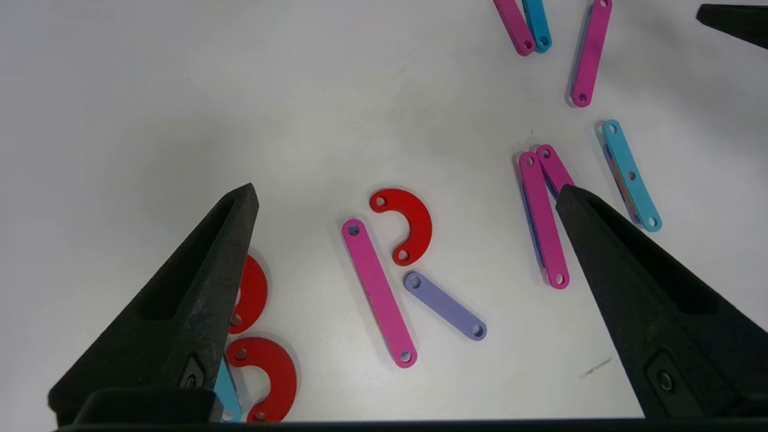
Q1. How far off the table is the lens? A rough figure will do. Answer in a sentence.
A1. It's 33 cm up.

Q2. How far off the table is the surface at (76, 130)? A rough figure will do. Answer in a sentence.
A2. It's 0 cm up.

